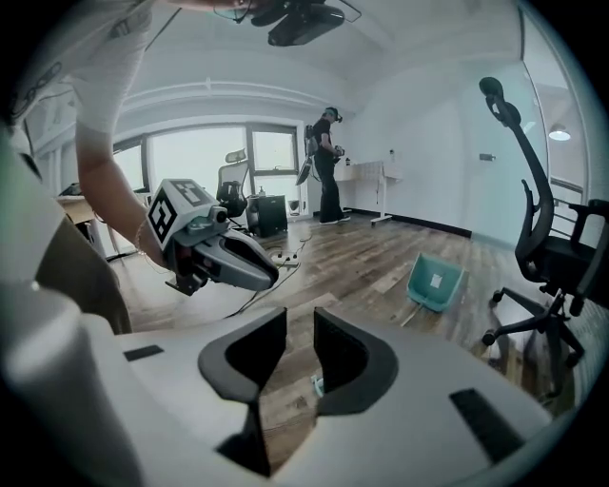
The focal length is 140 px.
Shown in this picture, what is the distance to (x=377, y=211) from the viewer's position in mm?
2498

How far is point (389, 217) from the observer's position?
220.7 cm

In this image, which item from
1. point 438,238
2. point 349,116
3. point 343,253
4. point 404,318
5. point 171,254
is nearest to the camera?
point 171,254

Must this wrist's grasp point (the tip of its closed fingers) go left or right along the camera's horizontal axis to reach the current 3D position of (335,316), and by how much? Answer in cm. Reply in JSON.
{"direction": "right", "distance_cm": 2.7}

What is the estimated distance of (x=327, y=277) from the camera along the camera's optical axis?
90.5 cm

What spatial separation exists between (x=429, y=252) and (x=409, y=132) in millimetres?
1816

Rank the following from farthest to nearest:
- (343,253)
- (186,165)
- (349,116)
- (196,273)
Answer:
(349,116)
(186,165)
(343,253)
(196,273)

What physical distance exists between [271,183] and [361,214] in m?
1.878

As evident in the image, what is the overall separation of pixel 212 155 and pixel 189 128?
611 millimetres

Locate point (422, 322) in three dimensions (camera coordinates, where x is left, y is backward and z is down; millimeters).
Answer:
(-532, -483, 375)

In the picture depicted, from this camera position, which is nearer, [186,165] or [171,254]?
[171,254]

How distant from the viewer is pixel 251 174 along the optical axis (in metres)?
2.265

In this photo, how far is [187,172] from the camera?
180.5 cm

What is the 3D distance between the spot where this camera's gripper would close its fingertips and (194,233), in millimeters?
152

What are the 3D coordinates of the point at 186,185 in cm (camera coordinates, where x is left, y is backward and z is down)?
(16.6, -16.0, -7.5)

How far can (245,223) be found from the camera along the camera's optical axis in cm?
199.0

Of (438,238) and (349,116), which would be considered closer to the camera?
(438,238)

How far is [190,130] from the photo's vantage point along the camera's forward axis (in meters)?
1.601

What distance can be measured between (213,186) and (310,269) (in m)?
2.171

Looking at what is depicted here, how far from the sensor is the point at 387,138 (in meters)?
1.863

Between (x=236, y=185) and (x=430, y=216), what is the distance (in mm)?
2655

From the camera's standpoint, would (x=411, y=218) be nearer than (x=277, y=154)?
Yes

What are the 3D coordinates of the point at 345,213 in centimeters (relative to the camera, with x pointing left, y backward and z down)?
(-88.3, -298.8, -56.2)

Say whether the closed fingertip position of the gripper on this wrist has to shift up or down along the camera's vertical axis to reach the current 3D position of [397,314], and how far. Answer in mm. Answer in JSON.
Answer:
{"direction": "down", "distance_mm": 298}

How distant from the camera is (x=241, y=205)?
1595 millimetres

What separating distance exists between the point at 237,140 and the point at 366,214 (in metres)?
2.757

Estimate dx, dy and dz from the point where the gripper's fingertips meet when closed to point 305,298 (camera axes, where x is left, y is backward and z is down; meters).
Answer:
(-0.013, -0.628, 0.260)
